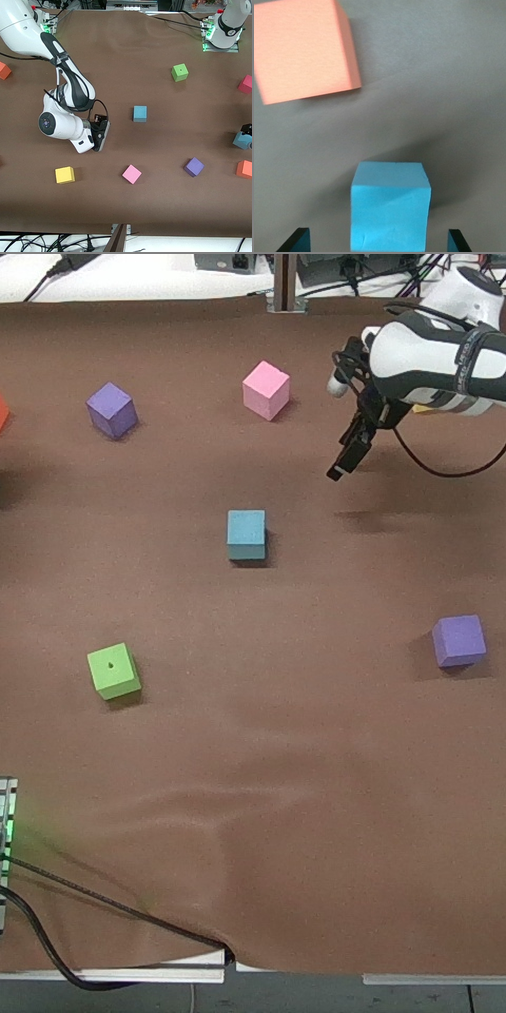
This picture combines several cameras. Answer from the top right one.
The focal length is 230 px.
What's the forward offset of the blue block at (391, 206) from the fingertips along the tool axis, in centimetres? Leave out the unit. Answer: 1.6
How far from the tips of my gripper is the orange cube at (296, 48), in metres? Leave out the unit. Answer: 0.135
